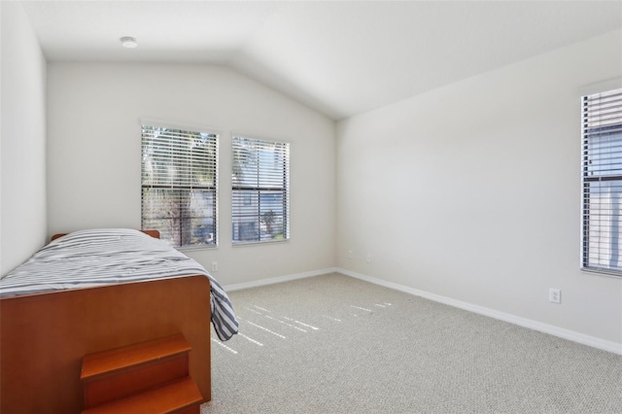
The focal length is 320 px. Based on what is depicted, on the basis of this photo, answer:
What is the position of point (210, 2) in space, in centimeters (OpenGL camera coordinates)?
(-80, 163, -257)

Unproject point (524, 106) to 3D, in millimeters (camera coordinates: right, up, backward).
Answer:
(1959, 924, -2959)

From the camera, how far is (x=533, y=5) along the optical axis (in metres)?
2.35

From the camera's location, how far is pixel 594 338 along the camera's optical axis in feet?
8.33

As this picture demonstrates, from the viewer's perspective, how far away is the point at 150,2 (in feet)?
7.80

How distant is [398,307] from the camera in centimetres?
344

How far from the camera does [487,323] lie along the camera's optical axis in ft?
9.82

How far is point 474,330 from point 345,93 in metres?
3.06

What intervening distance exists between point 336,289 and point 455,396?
2.34 m

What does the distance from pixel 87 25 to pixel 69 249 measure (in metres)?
1.75

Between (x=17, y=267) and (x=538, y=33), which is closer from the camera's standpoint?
(x=17, y=267)

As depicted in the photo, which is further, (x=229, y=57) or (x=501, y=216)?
(x=229, y=57)

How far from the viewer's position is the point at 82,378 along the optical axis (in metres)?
1.31

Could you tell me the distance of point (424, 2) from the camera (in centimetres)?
252

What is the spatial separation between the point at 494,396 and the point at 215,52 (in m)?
3.93

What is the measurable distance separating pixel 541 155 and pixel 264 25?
285 centimetres

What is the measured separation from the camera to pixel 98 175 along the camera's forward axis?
3.31 meters

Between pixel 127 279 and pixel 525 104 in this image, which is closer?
pixel 127 279

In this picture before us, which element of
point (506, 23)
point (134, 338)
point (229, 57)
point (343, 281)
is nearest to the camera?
point (134, 338)

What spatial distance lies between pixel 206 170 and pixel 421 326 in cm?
296

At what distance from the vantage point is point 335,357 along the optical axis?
234 cm

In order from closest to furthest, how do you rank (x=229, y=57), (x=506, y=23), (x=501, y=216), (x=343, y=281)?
(x=506, y=23)
(x=501, y=216)
(x=229, y=57)
(x=343, y=281)

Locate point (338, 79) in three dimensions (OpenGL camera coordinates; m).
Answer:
(0.33, 1.54, -3.89)
